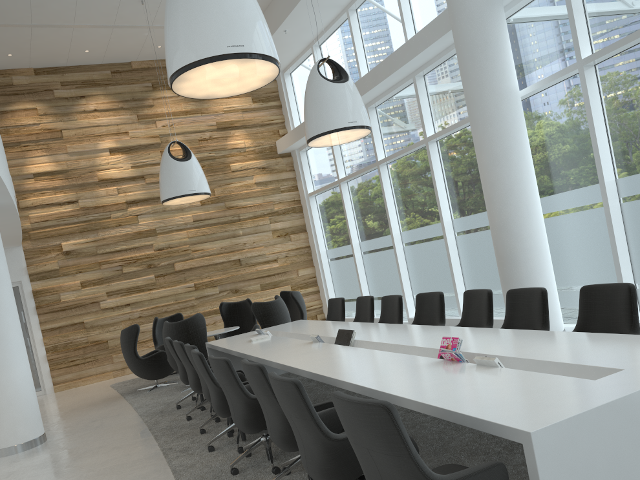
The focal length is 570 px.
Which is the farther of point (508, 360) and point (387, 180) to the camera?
point (387, 180)

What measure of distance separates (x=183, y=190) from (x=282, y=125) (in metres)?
4.88

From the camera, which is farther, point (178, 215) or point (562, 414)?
point (178, 215)

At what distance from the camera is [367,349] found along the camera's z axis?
482 centimetres

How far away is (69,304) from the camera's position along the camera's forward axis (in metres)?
11.9

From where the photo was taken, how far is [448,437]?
4.35 metres

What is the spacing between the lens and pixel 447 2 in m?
7.47

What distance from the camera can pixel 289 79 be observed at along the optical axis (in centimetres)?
1391

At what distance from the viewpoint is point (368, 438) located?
227cm

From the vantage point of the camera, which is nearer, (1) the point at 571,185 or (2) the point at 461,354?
(2) the point at 461,354

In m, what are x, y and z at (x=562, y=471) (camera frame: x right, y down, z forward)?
(0.96, 0.91, 2.20)

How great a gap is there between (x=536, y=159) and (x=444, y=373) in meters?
5.13

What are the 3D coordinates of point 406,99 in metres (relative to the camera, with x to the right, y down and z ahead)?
(1.51, -2.43, 10.13)

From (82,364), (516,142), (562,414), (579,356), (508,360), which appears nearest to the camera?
(562,414)

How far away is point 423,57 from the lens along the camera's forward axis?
8.96 metres

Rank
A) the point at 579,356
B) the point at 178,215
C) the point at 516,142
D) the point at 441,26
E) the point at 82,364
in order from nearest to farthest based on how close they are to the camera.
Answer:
the point at 579,356
the point at 516,142
the point at 441,26
the point at 82,364
the point at 178,215

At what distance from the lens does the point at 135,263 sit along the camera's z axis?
41.0 ft

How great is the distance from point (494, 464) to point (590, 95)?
18.3 ft

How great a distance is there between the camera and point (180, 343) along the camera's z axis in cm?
655

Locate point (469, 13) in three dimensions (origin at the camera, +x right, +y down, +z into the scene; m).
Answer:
(1.82, -2.75, 7.18)

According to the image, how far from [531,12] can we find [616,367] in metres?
5.88

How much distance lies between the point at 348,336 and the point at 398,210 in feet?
18.6

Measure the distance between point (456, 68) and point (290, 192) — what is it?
233 inches
